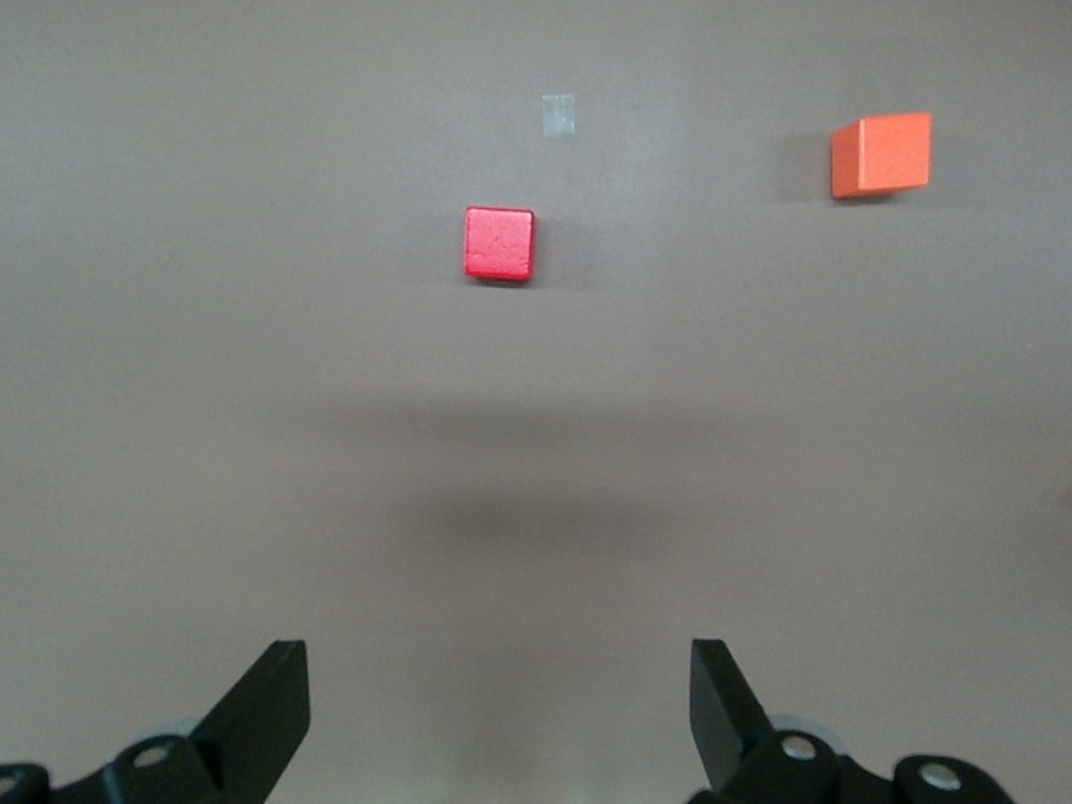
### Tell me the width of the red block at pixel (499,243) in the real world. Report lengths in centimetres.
5.2cm

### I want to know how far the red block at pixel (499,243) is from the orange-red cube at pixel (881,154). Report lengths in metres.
0.278m

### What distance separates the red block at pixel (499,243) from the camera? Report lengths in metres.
0.471m

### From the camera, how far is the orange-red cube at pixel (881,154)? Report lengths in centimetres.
45.6cm

